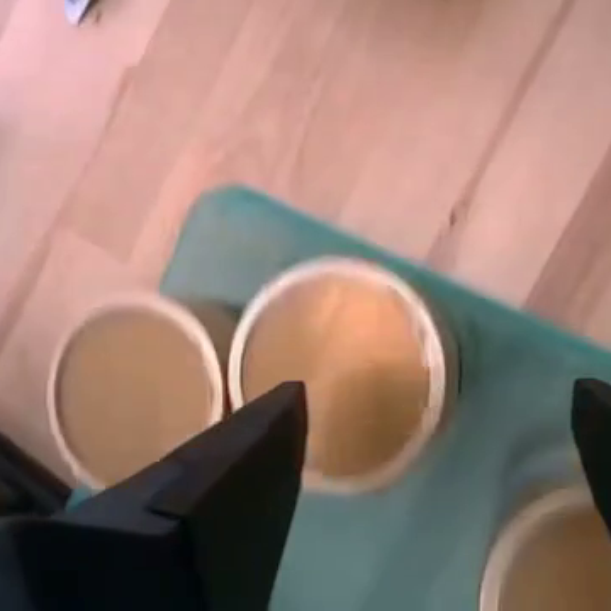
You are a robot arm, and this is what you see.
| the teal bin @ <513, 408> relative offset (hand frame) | 46 mm right / 64 mm down / 111 mm forward. |
